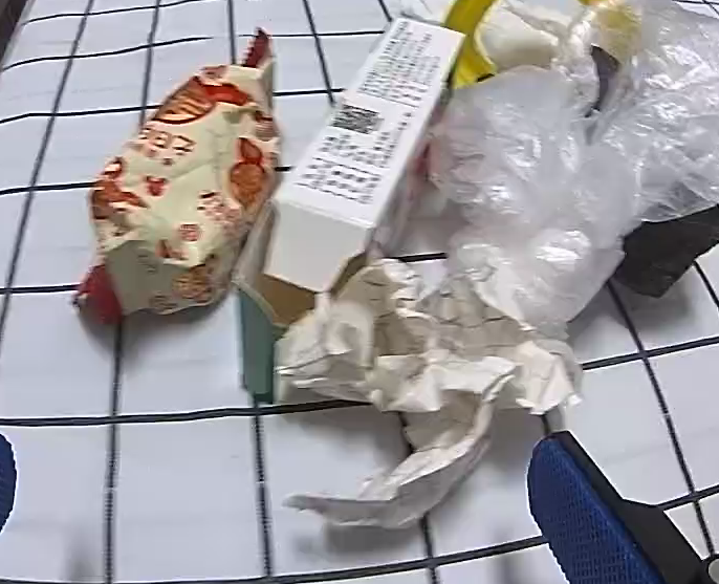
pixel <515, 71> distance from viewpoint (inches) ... 7
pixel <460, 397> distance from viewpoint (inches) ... 5
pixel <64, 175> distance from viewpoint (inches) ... 9
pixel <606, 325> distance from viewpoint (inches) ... 8
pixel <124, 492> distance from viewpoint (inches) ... 6
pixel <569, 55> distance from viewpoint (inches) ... 8
